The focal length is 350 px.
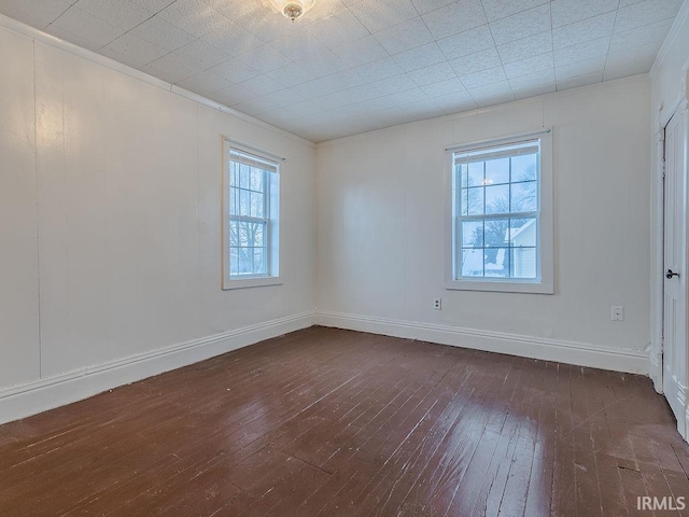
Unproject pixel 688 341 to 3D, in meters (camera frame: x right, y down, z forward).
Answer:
(1.94, 0.47, 1.95)

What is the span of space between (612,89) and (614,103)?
13 cm

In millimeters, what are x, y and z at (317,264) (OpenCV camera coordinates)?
(-392, 85, 4930)

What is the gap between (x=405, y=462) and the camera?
1771 mm

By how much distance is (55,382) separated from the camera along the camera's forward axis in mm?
2373

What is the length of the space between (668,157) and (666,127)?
9.0 inches

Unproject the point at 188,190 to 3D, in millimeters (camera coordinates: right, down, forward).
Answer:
(-1470, -646, 3262)

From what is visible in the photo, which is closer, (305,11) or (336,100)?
(305,11)

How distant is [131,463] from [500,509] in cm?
177

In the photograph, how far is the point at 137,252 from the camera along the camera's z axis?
2871mm

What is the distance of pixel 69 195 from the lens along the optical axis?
2479mm

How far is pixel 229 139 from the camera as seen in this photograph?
364cm

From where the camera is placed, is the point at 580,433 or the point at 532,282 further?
the point at 532,282

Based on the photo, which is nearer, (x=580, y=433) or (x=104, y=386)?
(x=580, y=433)

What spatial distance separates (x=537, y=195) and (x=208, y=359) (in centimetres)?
363

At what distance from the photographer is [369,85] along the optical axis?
313 cm

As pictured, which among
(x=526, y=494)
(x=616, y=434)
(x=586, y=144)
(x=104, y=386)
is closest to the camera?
(x=526, y=494)

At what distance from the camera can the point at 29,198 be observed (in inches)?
89.9

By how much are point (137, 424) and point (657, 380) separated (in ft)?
12.1

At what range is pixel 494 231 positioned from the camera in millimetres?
3664

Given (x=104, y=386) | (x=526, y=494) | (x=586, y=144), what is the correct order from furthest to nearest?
1. (x=586, y=144)
2. (x=104, y=386)
3. (x=526, y=494)

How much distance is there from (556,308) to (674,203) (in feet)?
4.45

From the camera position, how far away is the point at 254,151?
3.97 m
